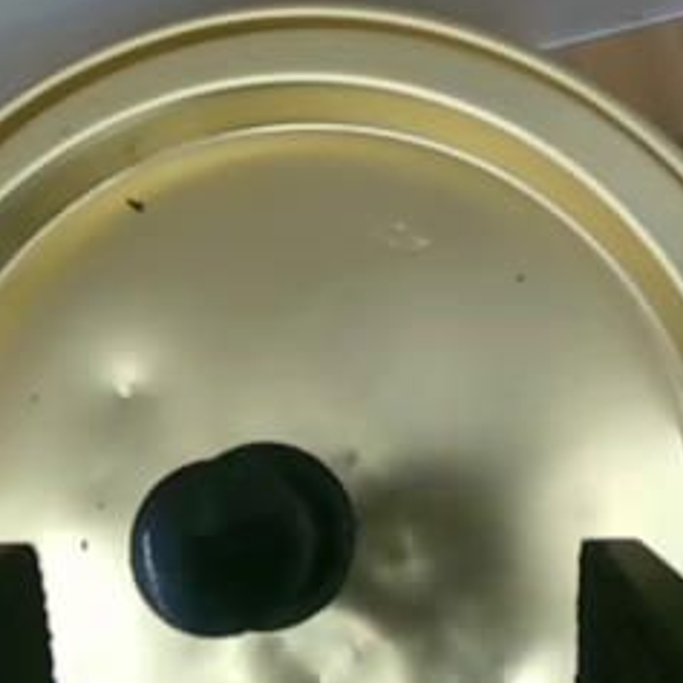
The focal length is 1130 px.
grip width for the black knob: 1.3 inches
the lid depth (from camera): 6.7 inches
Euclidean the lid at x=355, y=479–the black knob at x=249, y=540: 1.1 inches
